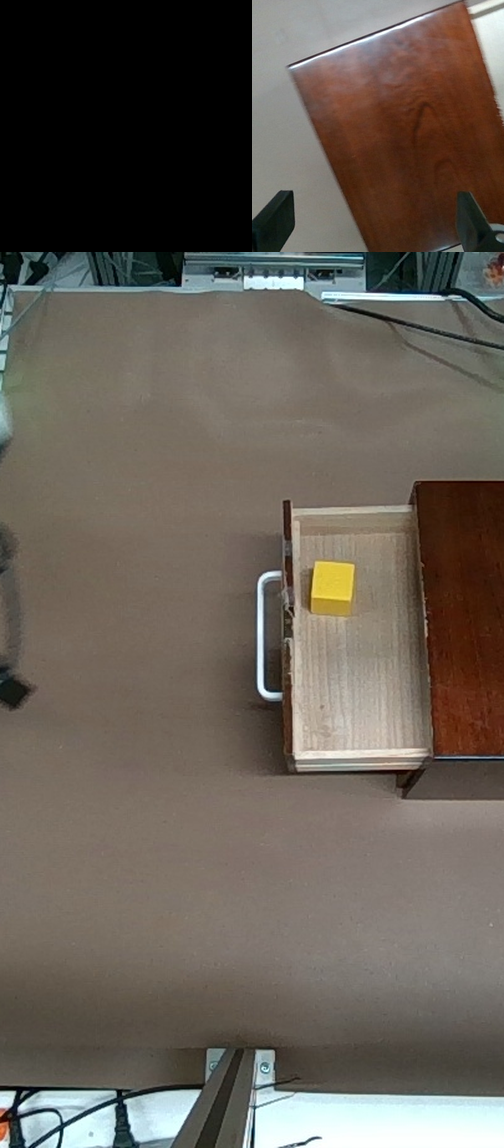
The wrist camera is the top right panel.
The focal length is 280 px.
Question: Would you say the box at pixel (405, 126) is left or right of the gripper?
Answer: It's right for the box at pixel (405, 126).

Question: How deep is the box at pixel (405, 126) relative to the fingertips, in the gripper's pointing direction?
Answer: The box at pixel (405, 126): 0.227 meters.

